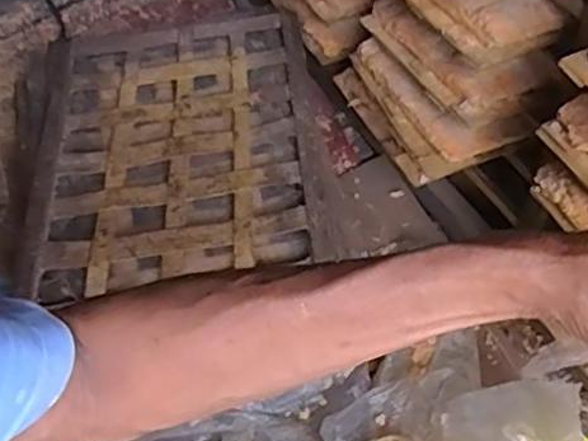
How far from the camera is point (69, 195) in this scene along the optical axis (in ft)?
2.85

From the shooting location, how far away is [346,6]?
93.8 centimetres

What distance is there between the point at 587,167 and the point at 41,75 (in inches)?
29.65

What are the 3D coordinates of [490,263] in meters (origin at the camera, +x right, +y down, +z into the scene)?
(0.096, 0.021, 0.349)

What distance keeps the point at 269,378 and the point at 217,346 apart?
3.4 centimetres

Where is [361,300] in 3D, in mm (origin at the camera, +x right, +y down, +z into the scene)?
(35, 41, 370)

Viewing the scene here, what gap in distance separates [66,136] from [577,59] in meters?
0.65

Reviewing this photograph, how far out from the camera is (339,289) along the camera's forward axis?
0.37m

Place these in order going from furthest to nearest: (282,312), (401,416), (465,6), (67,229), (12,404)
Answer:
(67,229) → (401,416) → (465,6) → (282,312) → (12,404)

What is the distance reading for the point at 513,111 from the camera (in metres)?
0.76

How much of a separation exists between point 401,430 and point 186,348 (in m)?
0.42

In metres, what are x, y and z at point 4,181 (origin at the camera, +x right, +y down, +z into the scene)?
(-0.439, -0.061, 1.117)

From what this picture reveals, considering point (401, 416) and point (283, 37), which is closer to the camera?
point (401, 416)

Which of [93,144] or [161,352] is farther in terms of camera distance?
[93,144]

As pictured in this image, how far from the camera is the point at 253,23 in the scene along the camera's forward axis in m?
1.01

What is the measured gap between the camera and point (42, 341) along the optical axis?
1.192 ft

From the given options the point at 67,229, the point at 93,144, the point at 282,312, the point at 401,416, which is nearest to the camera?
the point at 282,312

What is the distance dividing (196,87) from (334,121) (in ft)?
0.82

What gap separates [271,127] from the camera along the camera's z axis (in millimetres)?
896

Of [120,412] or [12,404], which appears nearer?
[12,404]

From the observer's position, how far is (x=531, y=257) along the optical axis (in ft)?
1.12

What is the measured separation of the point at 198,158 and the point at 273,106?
11.9 centimetres

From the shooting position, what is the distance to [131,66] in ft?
3.22
